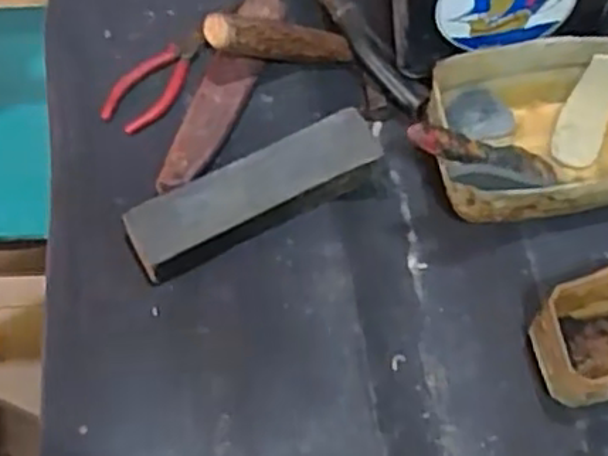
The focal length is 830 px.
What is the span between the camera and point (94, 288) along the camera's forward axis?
61.5 centimetres

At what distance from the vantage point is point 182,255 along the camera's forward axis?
596 mm

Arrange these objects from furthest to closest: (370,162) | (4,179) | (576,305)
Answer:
1. (4,179)
2. (370,162)
3. (576,305)

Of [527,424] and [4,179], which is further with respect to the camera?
[4,179]

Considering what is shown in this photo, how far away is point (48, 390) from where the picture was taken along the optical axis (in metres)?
0.574

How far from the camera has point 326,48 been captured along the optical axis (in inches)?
27.50

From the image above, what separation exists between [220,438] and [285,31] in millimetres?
316

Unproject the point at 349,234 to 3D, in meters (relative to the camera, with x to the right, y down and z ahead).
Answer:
(0.035, 0.005, 0.649)

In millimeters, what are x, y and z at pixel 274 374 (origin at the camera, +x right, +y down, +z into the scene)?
(-21, 103, 586)

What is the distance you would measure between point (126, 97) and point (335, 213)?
7.79 inches

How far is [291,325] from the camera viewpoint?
1.984 ft

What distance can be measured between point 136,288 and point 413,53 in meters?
0.291

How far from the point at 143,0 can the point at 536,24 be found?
340mm

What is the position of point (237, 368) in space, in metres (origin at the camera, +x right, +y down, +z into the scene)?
(-0.047, 0.100, 0.591)

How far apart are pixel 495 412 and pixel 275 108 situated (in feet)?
0.998

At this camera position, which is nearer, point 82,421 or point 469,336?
point 82,421

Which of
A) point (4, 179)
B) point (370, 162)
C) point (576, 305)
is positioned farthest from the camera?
point (4, 179)

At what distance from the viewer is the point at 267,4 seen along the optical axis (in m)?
0.701

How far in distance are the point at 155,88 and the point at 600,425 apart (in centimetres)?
43.2

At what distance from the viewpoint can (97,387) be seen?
0.581 meters

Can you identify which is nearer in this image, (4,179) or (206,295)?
(206,295)

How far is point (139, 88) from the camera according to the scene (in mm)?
696

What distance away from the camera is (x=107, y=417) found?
573 millimetres
